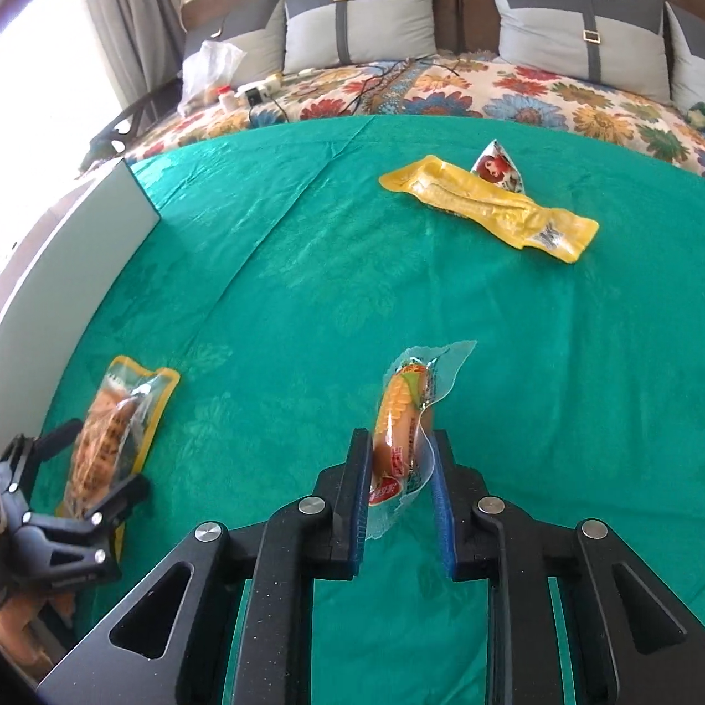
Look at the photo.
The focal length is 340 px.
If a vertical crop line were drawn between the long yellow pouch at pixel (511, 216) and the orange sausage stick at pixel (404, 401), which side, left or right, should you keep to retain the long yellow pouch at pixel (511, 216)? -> right
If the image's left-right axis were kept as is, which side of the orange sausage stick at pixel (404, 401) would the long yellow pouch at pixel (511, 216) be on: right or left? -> right
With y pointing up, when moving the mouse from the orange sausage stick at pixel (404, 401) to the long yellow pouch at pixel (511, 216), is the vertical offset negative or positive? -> positive
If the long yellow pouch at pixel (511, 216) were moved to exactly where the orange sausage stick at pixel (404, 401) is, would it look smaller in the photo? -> no
